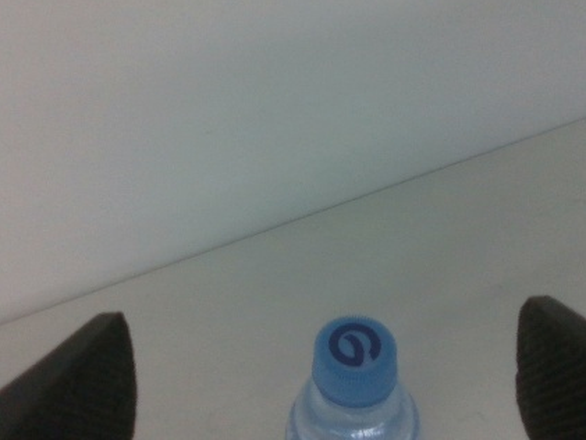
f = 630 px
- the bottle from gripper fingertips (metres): 0.14
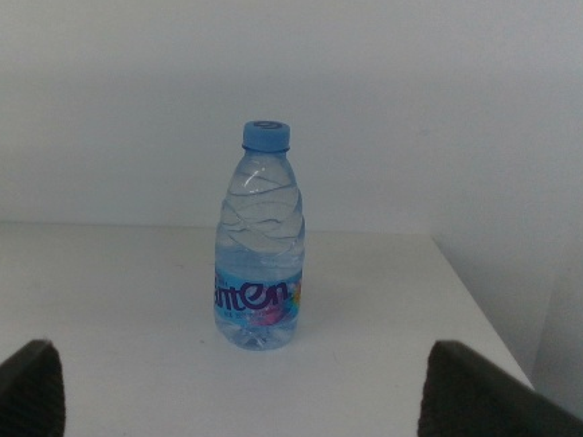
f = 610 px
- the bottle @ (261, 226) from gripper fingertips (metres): 0.31
